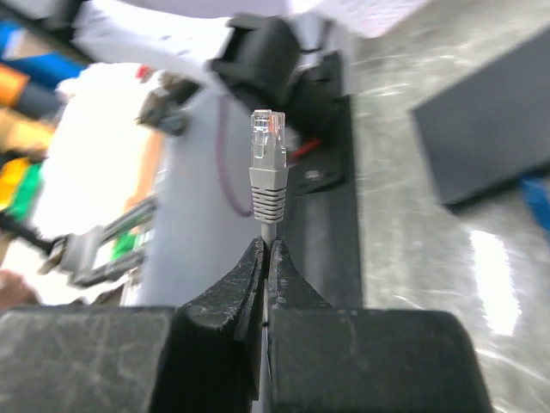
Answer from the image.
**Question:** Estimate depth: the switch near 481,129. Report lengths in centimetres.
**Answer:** 24.8 centimetres

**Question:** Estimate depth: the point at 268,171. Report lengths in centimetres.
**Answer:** 12.9 centimetres

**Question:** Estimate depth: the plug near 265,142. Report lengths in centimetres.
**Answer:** 12.6 centimetres

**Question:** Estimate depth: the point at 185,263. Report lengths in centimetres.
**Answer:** 56.1 centimetres

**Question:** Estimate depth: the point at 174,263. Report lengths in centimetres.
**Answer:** 58.9 centimetres

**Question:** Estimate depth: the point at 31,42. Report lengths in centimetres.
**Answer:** 39.9 centimetres

